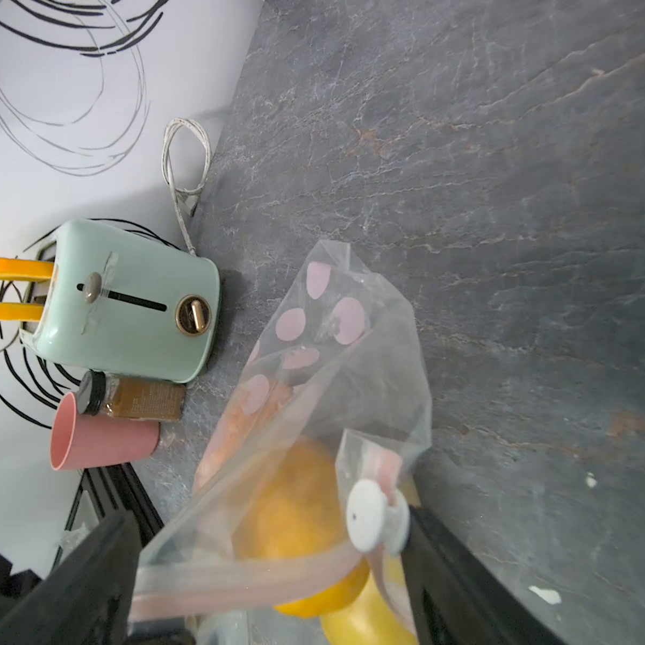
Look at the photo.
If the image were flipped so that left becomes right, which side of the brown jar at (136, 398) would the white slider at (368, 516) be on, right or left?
left
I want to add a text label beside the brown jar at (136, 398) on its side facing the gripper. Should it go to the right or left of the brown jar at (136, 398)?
right
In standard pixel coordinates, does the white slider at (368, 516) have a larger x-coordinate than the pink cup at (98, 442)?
yes
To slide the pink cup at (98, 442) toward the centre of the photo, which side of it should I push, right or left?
left
